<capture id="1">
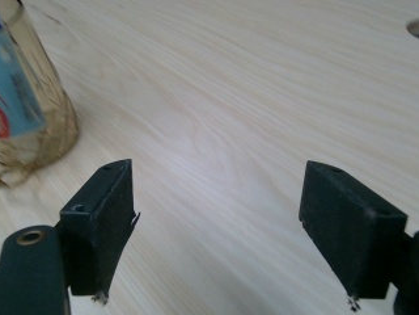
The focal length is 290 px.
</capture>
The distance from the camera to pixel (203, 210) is 0.19 metres.
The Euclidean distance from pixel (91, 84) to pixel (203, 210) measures 0.18 metres.
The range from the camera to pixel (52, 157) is 0.21 metres.
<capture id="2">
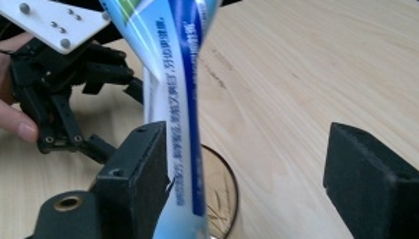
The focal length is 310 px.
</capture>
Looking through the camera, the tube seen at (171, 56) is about 0.12 metres away.
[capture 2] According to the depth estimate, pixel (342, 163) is 0.09 metres from the camera.
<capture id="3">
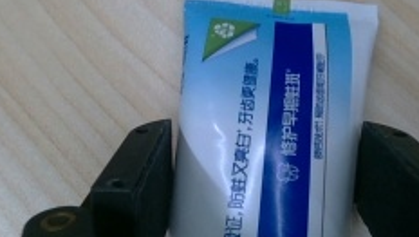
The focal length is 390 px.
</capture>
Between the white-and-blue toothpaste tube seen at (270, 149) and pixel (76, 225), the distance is 0.05 metres.
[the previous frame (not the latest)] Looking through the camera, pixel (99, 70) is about 0.31 metres away.
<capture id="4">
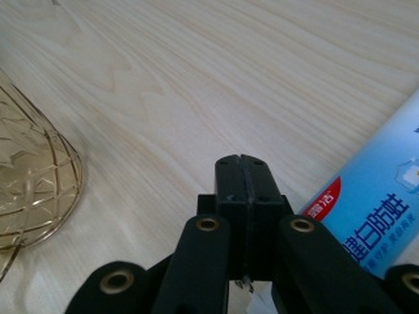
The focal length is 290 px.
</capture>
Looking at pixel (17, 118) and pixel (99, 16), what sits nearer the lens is pixel (17, 118).
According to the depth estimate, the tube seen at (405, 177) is 0.11 metres from the camera.
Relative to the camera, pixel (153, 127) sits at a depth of 0.18 metres.
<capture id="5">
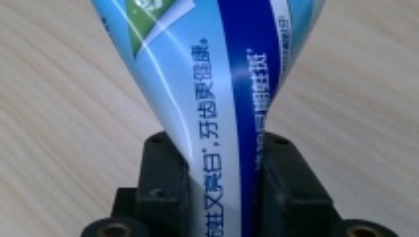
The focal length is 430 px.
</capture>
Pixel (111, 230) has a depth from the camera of 0.07 metres.
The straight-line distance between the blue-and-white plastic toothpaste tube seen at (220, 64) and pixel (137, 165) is 0.15 metres.
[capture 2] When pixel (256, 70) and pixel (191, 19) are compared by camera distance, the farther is pixel (256, 70).
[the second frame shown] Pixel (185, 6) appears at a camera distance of 0.12 metres.
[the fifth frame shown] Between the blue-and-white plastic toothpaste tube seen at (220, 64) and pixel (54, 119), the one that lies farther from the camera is pixel (54, 119).
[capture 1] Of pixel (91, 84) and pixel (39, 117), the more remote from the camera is pixel (91, 84).
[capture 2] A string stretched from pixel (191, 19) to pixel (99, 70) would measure 0.21 metres.
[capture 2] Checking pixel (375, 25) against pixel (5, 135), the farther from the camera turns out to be pixel (375, 25).
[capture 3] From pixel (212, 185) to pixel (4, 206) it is 0.06 metres.
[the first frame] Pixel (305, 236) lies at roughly 0.18 metres from the camera.
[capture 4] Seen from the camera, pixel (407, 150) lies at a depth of 0.12 metres.
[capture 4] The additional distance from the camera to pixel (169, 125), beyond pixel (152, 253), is 0.04 metres.
